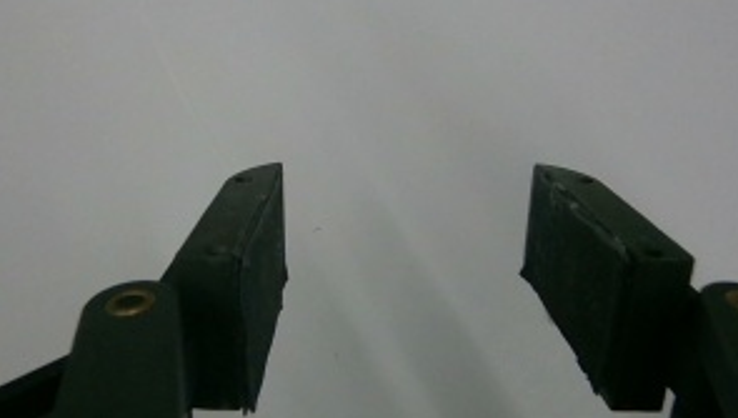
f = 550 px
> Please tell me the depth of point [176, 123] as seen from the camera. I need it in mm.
202 millimetres
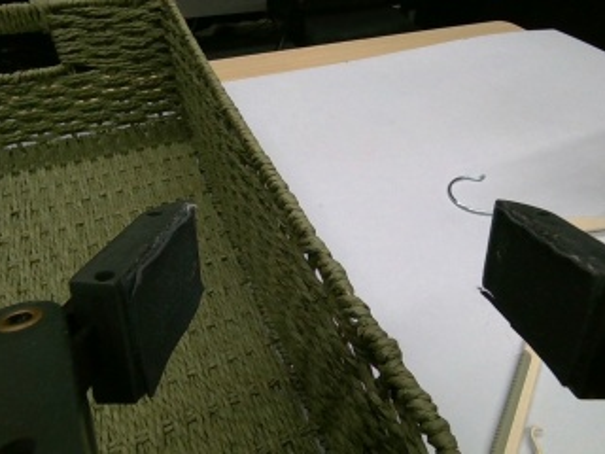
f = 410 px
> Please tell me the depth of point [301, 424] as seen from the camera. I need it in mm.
214 millimetres
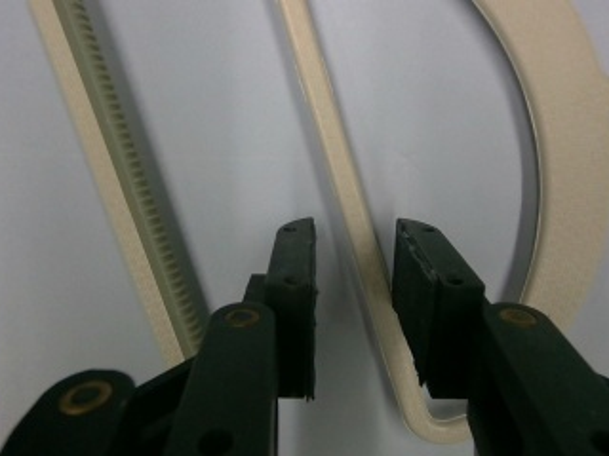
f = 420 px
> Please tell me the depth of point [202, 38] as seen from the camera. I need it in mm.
109 millimetres
